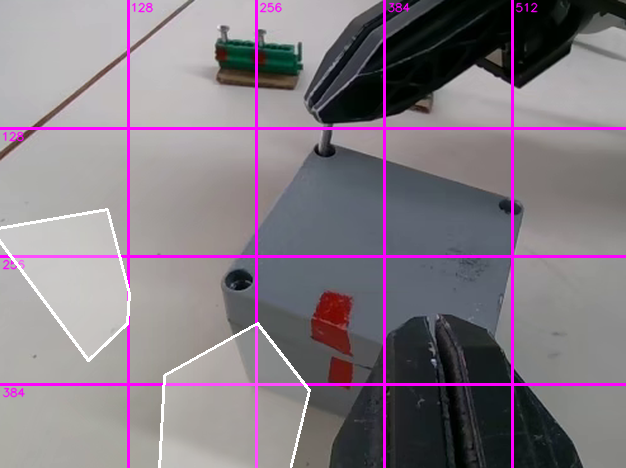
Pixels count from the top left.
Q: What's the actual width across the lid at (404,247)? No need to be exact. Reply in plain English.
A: The span of the lid at (404,247) from edge to edge is 0.07m.
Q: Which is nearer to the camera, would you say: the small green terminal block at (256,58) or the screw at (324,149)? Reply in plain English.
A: For the small green terminal block at (256,58) versus the screw at (324,149), closer to the camera is the screw.
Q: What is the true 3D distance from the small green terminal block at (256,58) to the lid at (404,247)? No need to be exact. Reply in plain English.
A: The small green terminal block at (256,58) and the lid at (404,247) sit about 0.19m from each other.
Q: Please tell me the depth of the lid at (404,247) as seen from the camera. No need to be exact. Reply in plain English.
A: The distance between the lens and the lid at (404,247) is 0.15m.
